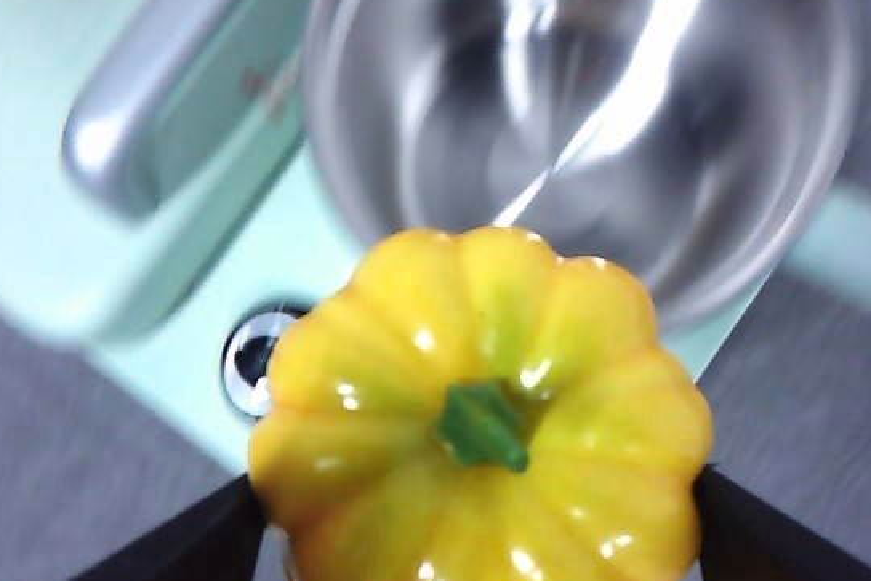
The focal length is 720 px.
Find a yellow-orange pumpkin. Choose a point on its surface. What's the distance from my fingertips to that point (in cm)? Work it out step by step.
Where the fingertips would meet: pixel (481, 494), depth ≈ 12.3 cm
Yellow-orange pumpkin: pixel (479, 452), depth ≈ 10.2 cm
Forward = object depth − fingertip depth = 10.2 − 12.3 = -2.1 cm
Right of the fingertips ≈ 0.0 cm
Down from the fingertips ≈ -1.1 cm
Total distance = √(forward² + right² + down²) = √((-2.1)² + 0.0² + (-1.1)²) = 2.4 cm
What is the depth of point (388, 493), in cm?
10.1
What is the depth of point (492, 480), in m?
0.103
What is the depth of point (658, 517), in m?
0.101
